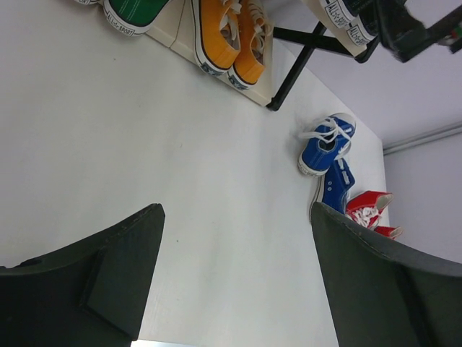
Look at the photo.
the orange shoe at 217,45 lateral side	Left
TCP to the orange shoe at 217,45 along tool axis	36.5 cm
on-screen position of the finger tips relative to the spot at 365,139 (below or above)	Below
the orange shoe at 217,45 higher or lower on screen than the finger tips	Higher
